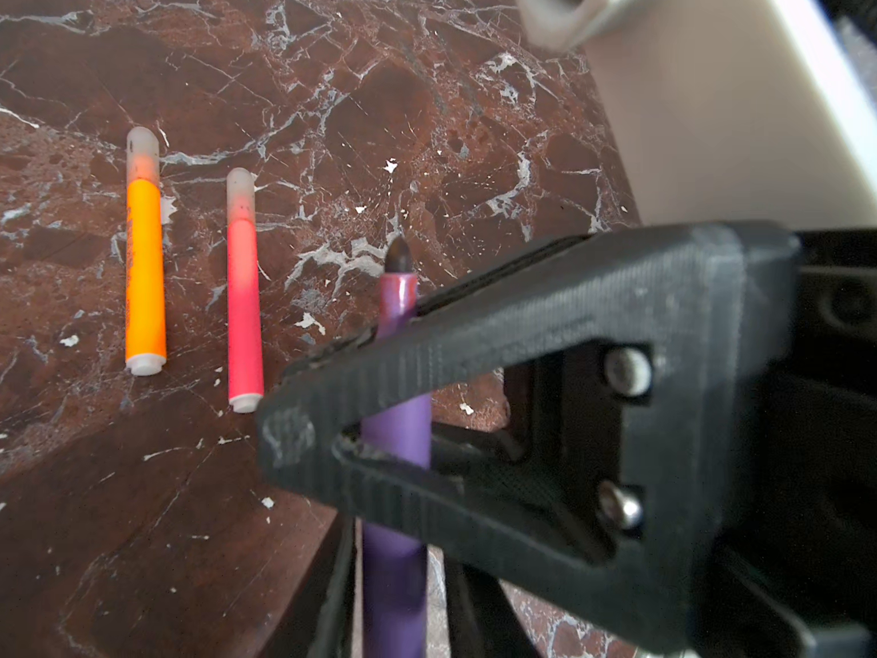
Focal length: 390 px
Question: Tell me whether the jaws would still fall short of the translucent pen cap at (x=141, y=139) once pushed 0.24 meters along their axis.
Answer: Nope

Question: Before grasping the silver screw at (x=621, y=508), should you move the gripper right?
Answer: Yep

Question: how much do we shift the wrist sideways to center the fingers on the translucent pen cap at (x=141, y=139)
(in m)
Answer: 0.142 meters left

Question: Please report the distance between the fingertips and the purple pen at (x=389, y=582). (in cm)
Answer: ~1.0 centimeters

